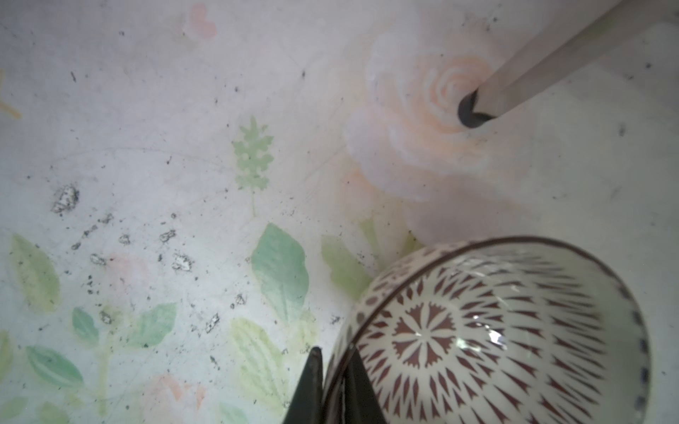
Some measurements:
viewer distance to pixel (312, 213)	13 cm
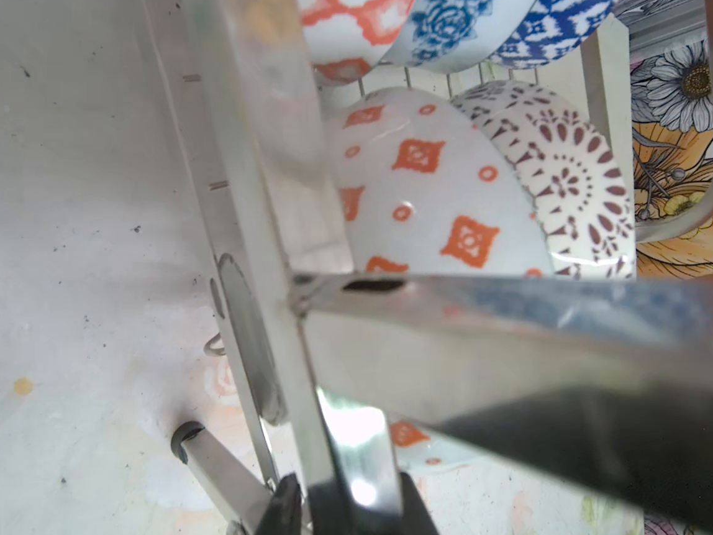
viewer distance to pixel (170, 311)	19 cm
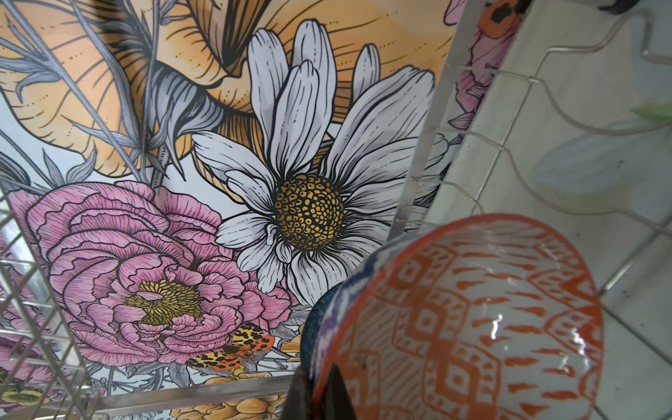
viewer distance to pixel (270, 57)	21 cm
